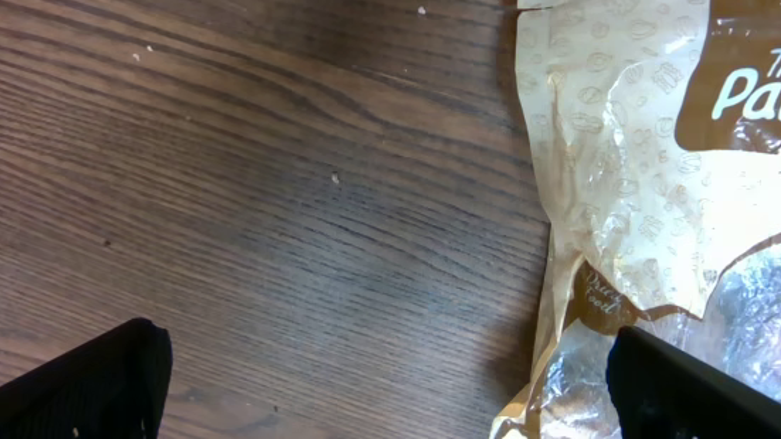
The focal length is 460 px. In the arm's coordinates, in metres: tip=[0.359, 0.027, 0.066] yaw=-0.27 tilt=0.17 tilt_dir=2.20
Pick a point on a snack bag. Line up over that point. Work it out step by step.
Snack bag: pixel (676, 29)
Going straight down, the gripper lands at: (410, 210)
Error right in the picture ≈ 0.066 m
Error up in the picture ≈ 0.063 m
Picture right, in the arm's axes = (cos(yaw), sin(yaw)) = (cos(-0.27), sin(-0.27)) = (0.964, -0.267)
Picture up, in the arm's axes = (-sin(yaw), cos(yaw)) = (0.267, 0.964)
Move = error right × picture right + error up × picture up = 0.066 × (0.964, -0.267) + 0.063 × (0.267, 0.964) = (0.080, 0.043) m
Target = tip + move = (0.359, 0.027) + (0.080, 0.043) = (0.439, 0.070) m
Distance to move = √(0.080² + 0.043²) = 0.091 m
Already lined up (within 0.02 m)? 0.091 ≥ 0.02, so no
